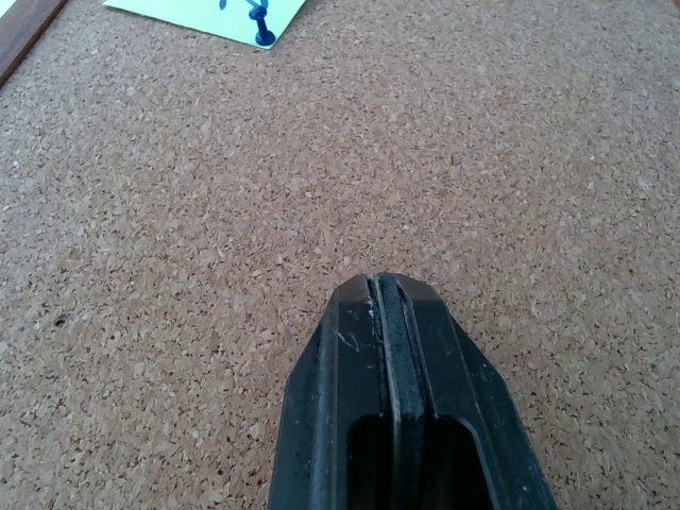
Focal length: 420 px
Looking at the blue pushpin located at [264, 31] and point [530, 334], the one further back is the blue pushpin located at [264, 31].
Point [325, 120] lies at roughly 0.141 meters from the camera.
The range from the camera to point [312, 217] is 0.121 meters.
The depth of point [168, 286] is 0.109 meters.
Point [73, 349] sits 0.101 meters from the camera.
